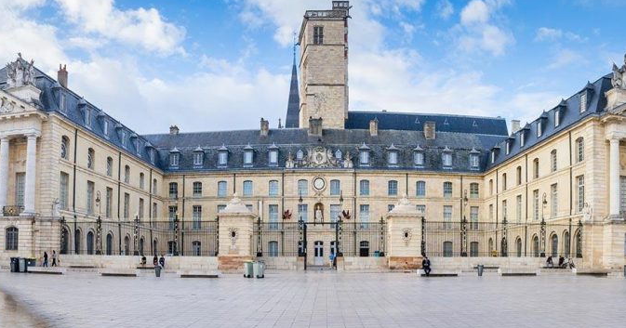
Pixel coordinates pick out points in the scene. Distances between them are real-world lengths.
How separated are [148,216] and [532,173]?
97.0 ft

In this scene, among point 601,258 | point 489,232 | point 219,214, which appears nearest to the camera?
point 219,214

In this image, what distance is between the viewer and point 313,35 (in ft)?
236

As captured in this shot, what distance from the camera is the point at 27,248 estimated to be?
4102 cm

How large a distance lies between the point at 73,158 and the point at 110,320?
33084 mm

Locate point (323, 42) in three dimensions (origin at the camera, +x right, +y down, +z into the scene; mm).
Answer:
(992, -11799, 71289)

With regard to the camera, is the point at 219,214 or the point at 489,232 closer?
the point at 219,214

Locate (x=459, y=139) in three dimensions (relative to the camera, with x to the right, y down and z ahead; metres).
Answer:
(13.16, -2.17, 65.95)

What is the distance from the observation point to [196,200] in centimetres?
6258

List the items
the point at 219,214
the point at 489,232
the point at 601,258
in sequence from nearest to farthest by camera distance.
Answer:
the point at 219,214
the point at 601,258
the point at 489,232

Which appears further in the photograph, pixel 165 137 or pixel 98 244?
pixel 165 137

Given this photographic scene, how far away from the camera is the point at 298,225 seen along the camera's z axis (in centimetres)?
5854

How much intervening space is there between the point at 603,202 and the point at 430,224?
66.3ft

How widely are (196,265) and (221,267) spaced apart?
7.87ft

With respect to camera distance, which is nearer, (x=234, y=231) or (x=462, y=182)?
(x=234, y=231)

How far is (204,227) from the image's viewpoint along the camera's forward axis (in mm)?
60884

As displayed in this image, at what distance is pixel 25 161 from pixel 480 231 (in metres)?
35.1

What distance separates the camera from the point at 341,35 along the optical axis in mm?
71518

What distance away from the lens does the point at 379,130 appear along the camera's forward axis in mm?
65615

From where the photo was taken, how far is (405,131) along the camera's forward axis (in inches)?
2597

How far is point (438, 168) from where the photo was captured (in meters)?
62.3

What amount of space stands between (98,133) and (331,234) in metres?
20.8

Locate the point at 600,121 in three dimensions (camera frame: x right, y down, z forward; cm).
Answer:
(1631, -243, 4174)
